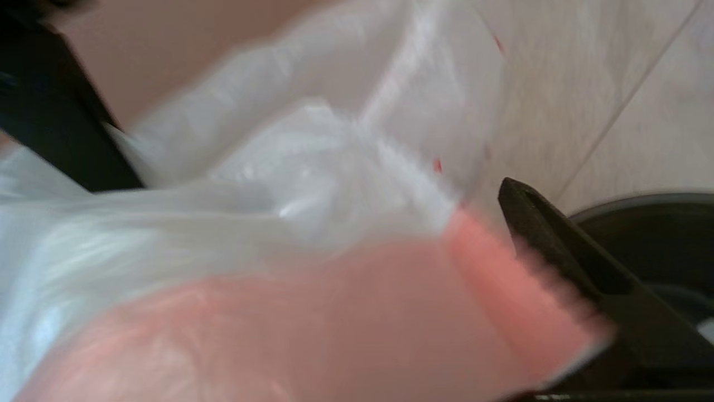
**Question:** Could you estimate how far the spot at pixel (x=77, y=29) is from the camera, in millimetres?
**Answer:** The depth is 362 mm.

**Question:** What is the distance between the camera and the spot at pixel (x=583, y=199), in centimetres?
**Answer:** Estimated at 49 cm.

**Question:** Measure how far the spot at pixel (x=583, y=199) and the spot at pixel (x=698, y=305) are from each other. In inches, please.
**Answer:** It comes to 7 in.

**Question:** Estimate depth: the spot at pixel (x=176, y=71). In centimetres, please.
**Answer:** I'd say 43 cm.

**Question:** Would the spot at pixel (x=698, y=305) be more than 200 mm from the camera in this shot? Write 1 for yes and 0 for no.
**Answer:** 1

